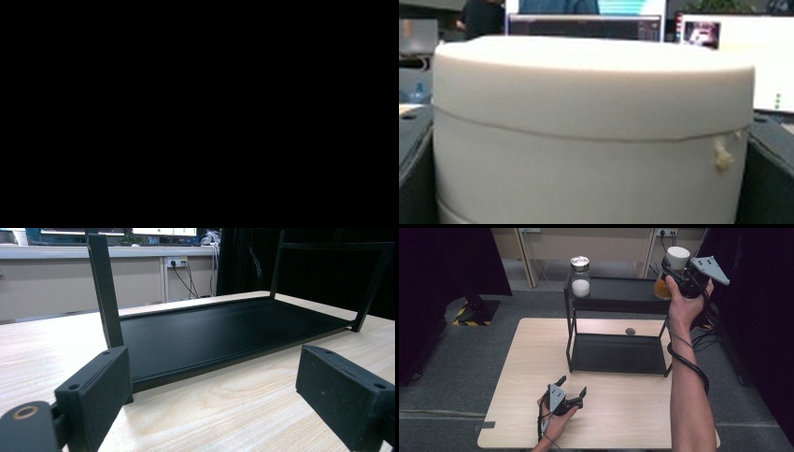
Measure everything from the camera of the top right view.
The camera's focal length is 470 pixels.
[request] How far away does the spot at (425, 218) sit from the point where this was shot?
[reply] 7.7 centimetres.
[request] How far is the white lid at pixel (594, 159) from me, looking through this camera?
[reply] 6.1 centimetres.
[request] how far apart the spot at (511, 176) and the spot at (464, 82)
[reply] 1.5 centimetres.
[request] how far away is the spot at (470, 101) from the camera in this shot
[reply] 6.4 centimetres.
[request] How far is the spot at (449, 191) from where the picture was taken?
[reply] 7.1 centimetres.
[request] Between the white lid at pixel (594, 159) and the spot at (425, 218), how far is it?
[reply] 3.5 centimetres.
